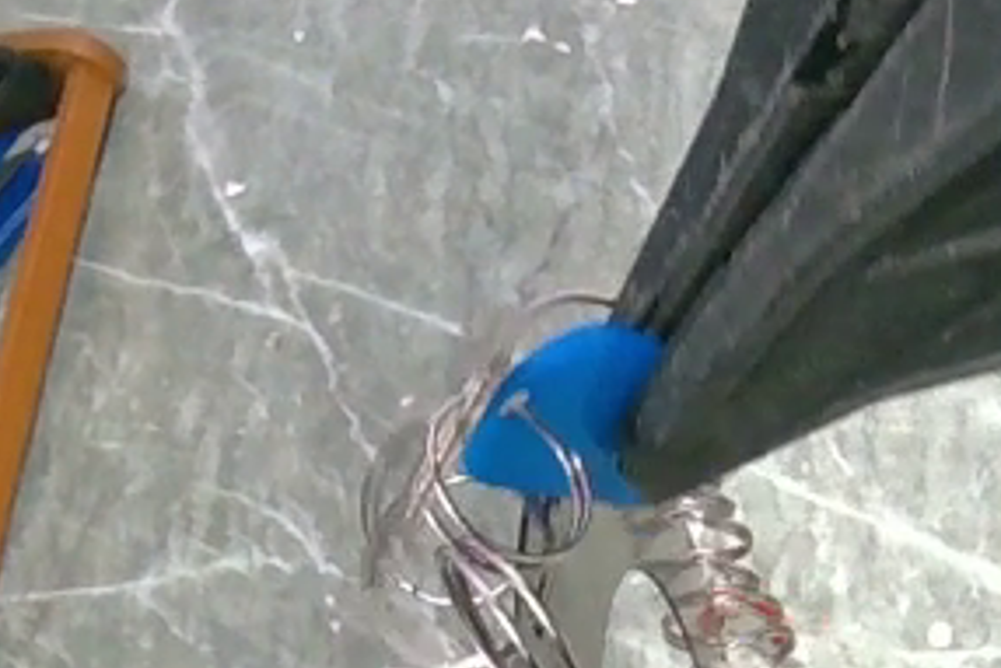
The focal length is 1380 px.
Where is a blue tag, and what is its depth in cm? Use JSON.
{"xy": [582, 382], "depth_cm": 14.0}
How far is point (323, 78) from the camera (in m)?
0.604
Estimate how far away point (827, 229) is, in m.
0.119
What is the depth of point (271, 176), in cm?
59.9
